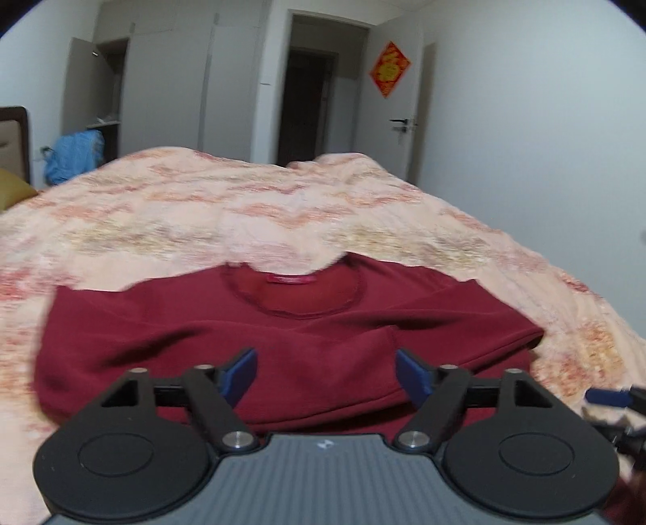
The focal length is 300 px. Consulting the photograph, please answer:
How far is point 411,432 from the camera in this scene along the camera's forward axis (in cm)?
6.4

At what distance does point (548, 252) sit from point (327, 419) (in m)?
1.776

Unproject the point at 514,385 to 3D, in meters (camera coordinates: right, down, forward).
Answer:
(0.061, 0.034, 0.080)

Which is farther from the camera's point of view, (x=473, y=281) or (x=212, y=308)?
(x=473, y=281)

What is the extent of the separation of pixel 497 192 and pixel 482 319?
1842 mm

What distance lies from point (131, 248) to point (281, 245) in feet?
0.822

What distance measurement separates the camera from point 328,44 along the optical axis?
3090mm

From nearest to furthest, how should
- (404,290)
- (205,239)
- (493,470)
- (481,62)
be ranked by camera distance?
(493,470) < (404,290) < (205,239) < (481,62)

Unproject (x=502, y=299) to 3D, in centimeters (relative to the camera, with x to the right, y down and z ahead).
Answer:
(26.5, 2.9, 39.9)

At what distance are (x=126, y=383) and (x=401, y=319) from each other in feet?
0.846

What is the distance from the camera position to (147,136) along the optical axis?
2.128m

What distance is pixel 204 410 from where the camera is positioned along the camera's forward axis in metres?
0.072

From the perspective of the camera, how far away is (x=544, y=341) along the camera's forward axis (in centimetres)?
30.9

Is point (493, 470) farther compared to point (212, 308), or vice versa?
point (212, 308)

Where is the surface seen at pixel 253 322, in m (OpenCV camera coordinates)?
(-0.072, 0.042, 0.287)

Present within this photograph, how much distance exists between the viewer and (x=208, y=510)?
0.129 ft

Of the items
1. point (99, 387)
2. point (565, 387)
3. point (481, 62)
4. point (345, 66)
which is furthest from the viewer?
point (345, 66)

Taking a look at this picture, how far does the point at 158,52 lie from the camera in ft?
5.835

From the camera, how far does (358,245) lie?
1.664 ft

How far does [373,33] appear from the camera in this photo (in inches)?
84.79

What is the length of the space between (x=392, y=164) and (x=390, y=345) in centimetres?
230.5

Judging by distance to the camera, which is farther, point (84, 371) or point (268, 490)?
point (84, 371)

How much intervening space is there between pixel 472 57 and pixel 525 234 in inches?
56.06
